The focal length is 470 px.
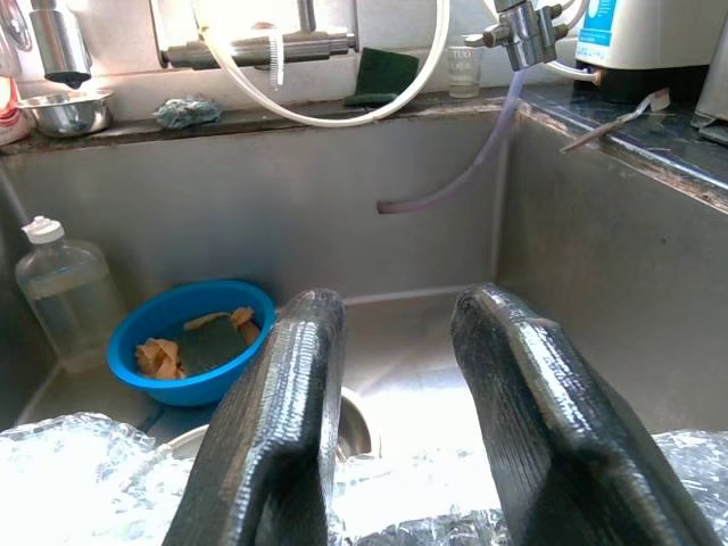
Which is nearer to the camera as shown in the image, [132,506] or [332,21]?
[132,506]

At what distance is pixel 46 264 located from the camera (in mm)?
424

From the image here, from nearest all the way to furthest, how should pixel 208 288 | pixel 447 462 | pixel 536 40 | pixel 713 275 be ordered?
pixel 447 462, pixel 713 275, pixel 536 40, pixel 208 288

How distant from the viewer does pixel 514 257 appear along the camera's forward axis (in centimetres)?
49.5

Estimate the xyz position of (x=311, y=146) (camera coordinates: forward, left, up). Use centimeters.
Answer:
(45.8, 5.7, 12.9)

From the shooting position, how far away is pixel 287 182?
473 millimetres

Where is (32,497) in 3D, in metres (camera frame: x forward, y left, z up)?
(0.115, 0.085, -0.057)

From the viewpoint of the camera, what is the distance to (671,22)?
1.185ft

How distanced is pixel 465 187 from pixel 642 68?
188 mm

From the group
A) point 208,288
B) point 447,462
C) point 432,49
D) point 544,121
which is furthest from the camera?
point 208,288

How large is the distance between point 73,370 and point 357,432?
317mm

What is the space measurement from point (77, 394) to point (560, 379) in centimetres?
50.5

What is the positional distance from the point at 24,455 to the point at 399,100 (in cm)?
40.9

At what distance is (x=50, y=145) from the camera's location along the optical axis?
43.2 centimetres

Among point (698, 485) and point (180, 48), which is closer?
point (698, 485)

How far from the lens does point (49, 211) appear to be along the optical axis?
45.5 centimetres

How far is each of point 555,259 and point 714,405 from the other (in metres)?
0.18

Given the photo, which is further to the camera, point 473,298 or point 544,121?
point 544,121

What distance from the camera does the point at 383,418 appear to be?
406 millimetres

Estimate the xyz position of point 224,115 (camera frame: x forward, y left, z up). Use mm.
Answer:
(459, 145, 161)

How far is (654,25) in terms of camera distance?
367 mm

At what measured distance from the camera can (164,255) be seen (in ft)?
1.63

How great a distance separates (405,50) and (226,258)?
0.973 ft
